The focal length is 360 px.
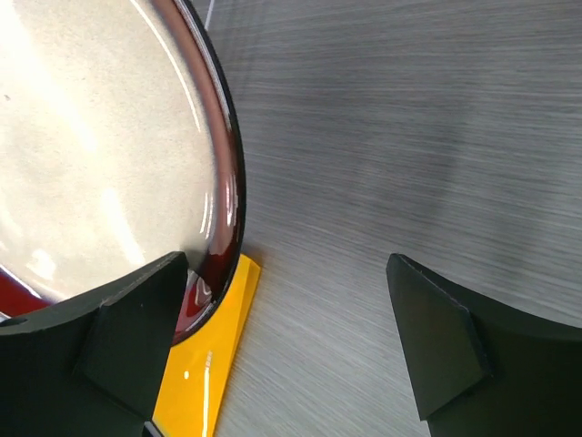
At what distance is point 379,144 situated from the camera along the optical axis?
26.9cm

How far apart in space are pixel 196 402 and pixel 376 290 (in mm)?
232

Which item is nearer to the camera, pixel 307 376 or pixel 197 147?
pixel 197 147

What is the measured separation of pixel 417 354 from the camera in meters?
0.11

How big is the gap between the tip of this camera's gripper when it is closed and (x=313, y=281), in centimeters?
15.2

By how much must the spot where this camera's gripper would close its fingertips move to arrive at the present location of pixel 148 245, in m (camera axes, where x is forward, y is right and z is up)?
(0.004, -0.059, 0.006)

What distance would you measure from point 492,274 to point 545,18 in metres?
0.15

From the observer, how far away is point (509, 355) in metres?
0.07

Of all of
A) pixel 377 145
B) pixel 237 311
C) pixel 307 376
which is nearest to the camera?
pixel 377 145

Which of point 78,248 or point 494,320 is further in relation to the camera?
point 78,248

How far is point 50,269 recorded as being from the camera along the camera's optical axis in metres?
0.18

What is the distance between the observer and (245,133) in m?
0.37

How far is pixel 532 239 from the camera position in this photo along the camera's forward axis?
7.97 inches

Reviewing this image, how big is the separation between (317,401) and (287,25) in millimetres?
338

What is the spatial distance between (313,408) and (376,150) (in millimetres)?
209

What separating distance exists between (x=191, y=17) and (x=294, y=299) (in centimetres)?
24.1

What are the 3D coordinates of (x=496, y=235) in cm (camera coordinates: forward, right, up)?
(21.4, 12.4, -1.0)

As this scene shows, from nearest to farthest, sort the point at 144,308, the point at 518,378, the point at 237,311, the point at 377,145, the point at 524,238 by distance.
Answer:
the point at 518,378 < the point at 144,308 < the point at 524,238 < the point at 377,145 < the point at 237,311

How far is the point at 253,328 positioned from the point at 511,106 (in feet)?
0.88

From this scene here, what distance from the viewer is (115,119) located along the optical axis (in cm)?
14.0

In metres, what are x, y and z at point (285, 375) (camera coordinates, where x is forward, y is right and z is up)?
(0.304, -0.005, -0.135)

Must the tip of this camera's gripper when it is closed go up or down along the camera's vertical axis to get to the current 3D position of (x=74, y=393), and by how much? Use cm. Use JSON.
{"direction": "down", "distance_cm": 1.8}

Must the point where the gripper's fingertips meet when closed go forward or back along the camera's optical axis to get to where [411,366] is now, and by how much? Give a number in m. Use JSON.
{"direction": "back", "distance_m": 0.030}

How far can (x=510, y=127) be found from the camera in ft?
0.70

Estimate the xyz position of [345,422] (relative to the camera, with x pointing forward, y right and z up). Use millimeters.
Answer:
(265, 40, -153)

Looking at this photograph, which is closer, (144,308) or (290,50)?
(144,308)

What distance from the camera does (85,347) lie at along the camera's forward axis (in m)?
0.08
